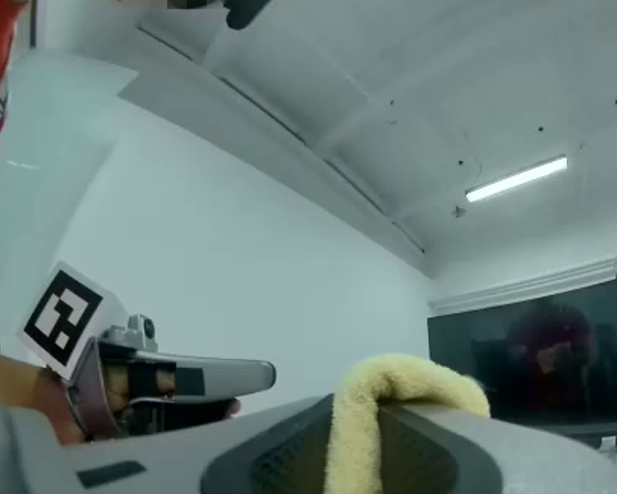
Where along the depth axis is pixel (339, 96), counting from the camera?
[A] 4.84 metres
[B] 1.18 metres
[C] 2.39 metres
[C] 2.39 metres

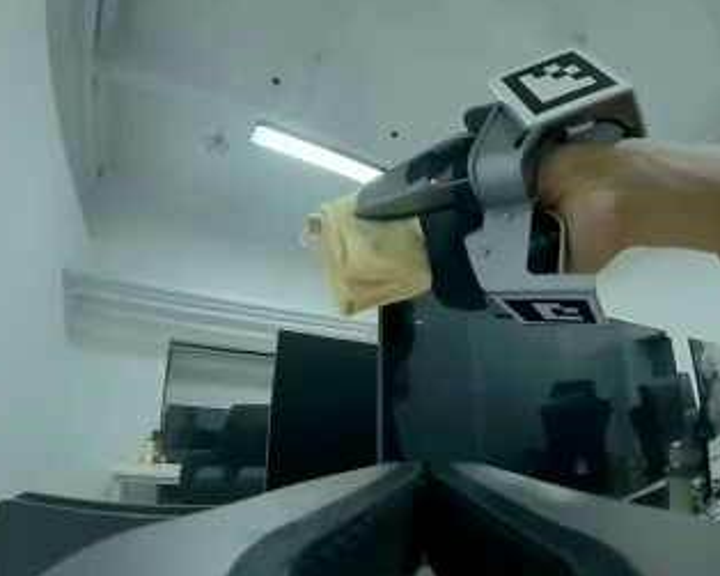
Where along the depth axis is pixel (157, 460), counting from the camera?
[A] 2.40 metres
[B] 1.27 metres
[A] 2.40 metres

